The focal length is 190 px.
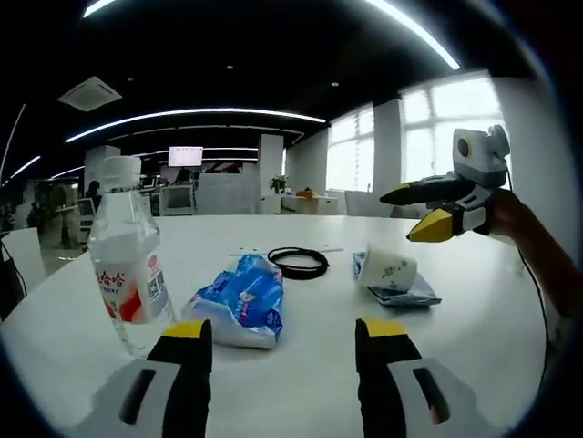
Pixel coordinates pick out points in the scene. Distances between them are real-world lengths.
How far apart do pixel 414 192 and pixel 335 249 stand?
31.2 centimetres

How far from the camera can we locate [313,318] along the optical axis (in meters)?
0.226

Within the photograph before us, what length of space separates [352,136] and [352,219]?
11.484 feet

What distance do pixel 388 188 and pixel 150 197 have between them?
4071 mm

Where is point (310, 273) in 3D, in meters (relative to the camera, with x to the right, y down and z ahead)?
(0.041, 0.072, 0.333)

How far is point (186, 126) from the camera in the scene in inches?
168.01

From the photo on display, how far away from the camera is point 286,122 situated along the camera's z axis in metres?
5.038

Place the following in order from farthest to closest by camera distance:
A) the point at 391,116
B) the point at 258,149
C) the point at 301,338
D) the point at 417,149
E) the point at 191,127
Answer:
1. the point at 258,149
2. the point at 191,127
3. the point at 391,116
4. the point at 417,149
5. the point at 301,338

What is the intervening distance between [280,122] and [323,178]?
2.123 meters

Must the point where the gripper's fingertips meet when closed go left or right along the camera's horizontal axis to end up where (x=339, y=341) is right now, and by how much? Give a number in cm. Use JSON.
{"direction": "right", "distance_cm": 6.0}

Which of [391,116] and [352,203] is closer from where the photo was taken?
[352,203]

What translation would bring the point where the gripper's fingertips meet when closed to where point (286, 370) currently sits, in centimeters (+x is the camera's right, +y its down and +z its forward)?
(0.2, 7.7, 2.0)

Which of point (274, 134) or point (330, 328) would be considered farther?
point (274, 134)

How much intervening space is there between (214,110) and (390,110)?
135.47 inches

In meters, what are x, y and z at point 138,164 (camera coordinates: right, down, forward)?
(-0.104, -0.047, 0.099)

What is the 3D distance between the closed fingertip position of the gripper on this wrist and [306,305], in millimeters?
143

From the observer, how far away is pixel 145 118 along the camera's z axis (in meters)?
2.905

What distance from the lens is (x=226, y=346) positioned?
0.168m

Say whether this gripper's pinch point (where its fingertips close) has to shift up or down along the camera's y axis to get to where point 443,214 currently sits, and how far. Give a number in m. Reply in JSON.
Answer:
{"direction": "up", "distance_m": 0.067}

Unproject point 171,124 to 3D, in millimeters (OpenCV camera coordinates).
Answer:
(-3199, -2992, 4024)

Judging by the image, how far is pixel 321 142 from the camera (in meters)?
5.014

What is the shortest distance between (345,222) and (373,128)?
3035 mm

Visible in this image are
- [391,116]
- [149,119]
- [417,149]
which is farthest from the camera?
[149,119]

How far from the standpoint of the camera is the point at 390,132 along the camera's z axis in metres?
2.530

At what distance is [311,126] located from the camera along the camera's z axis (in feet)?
17.053

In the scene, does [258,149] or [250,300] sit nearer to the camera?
[250,300]

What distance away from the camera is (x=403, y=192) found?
0.686 feet
